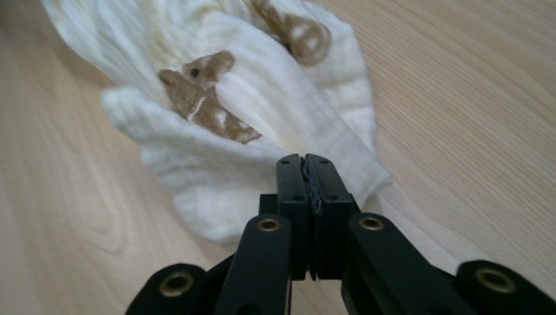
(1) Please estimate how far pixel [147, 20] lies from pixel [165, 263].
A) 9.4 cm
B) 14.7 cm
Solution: B
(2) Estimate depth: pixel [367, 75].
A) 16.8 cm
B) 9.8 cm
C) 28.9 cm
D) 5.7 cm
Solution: A
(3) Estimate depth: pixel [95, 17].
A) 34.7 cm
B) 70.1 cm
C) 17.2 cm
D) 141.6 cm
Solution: C
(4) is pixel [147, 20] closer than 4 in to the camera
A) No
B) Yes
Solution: A
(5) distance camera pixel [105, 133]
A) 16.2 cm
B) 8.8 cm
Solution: A
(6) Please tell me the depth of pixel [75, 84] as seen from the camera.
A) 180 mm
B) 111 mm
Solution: A
